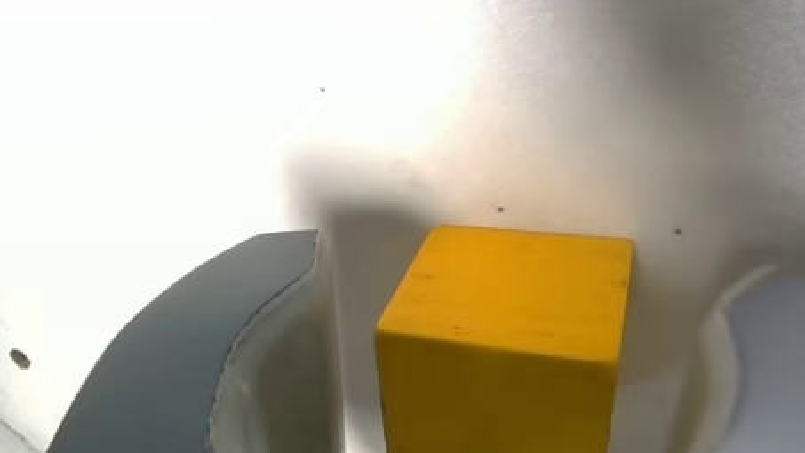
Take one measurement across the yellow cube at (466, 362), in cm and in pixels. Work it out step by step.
Actual span: about 3.9 cm
Edge pixels: (377, 351), (615, 382)
Span in the image = sqrt((615 - 377)^2 + (382 - 351)^2) = 240 px
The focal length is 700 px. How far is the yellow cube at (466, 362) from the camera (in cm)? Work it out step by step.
Depth = focal length * actual span / span in the image = 700 * 3.9 / 240 = 11.4 cm
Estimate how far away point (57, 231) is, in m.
0.202
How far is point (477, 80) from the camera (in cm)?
13.1
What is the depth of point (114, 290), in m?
0.207
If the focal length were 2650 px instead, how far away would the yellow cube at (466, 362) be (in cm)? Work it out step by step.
Depth = focal length * actual span / span in the image = 2650 * 3.9 / 240 = 43.1 cm
